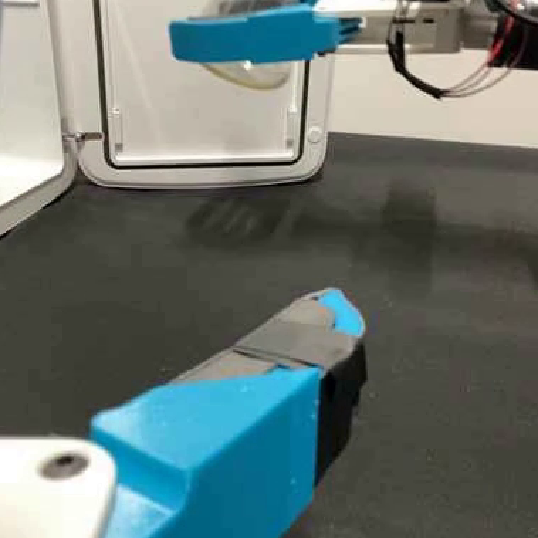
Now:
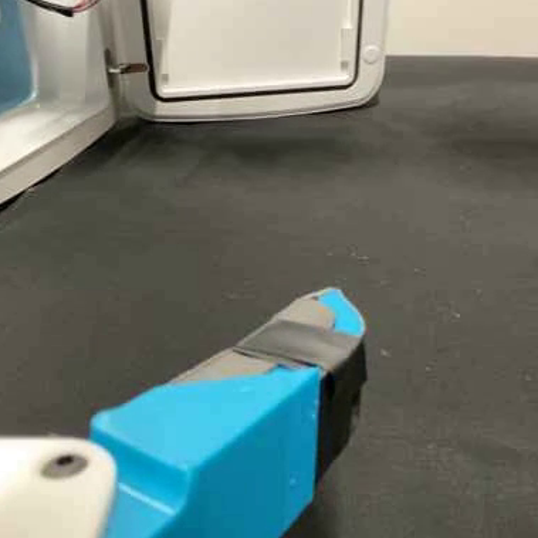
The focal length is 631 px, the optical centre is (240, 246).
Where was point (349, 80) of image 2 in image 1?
[294, 156]
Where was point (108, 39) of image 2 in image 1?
[65, 108]
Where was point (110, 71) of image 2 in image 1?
[65, 138]
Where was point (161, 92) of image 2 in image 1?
[115, 160]
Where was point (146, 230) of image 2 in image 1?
[91, 297]
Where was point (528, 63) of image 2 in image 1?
[460, 146]
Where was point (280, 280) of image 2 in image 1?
[216, 350]
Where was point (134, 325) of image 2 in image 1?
[70, 394]
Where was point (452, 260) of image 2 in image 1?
[377, 334]
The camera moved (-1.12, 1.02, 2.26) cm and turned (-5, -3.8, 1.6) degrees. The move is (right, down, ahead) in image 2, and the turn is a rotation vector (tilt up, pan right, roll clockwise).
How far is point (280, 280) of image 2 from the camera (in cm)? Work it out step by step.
Match in image 1: (216, 350)
Lens distortion: small
Without the rotation = (216, 350) rotated by (5, 3.8, -1.6) degrees = (260, 294)
Disparity in x = 260 - 280 = -20 px
Pixels from centre = 260 - 240 = 20 px
Depth = (focal length * move right - pixels from centre * move ahead) / disparity = (631 * (-1.12) - 20 * 2.26) / (-20) = (-706.72 - 45.2) / (-20) = -751.92 / (-20) = 37.6 cm
